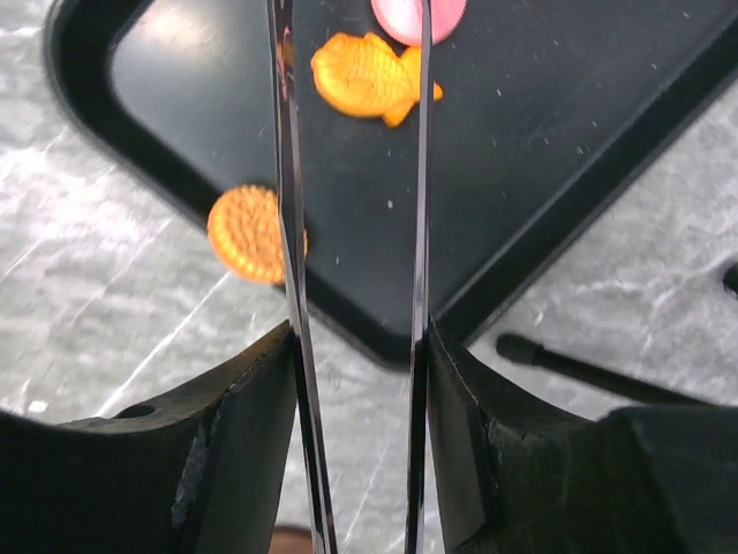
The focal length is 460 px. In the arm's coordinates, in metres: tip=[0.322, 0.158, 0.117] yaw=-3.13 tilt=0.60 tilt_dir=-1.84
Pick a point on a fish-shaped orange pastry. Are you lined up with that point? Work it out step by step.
Fish-shaped orange pastry: at (367, 81)
Spot straight below the gripper: (334, 254)
Gap right in the image ≈ 0.016 m
Gap up in the image ≈ 0.085 m
Image right, in the arm's axes = (cos(yaw), sin(yaw)) = (cos(-3.13), sin(-3.13)) = (-1.000, -0.012)
Image up, in the arm's axes = (-sin(yaw), cos(yaw)) = (0.012, -1.000)
Move = gap right × image right + gap up × image up = 0.016 × (-1.000, -0.012) + 0.085 × (0.012, -1.000) = (-0.015, -0.085) m
Goal = tip + move = (0.322, 0.158) + (-0.015, -0.085) = (0.307, 0.073) m
Length of the move = √((-0.015)² + (-0.085)²) = 0.086 m
Lined up (within 0.02 m)? 0.086 ≥ 0.02, so no
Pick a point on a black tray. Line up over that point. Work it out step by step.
Black tray: at (567, 91)
Spot straight below the gripper: (334, 254)
Gap right in the image ≈ 0.128 m
Gap up in the image ≈ 0.084 m
Image right, in the arm's axes = (cos(yaw), sin(yaw)) = (cos(-3.13), sin(-3.13)) = (-1.000, -0.012)
Image up, in the arm's axes = (-sin(yaw), cos(yaw)) = (0.012, -1.000)
Move = gap right × image right + gap up × image up = 0.128 × (-1.000, -0.012) + 0.084 × (0.012, -1.000) = (-0.127, -0.086) m
Goal = tip + move = (0.322, 0.158) + (-0.127, -0.086) = (0.195, 0.072) m
Length of the move = √((-0.127)² + (-0.086)²) = 0.153 m
Lined up before moving (within 0.02 m)? 0.153 ≥ 0.02, so no
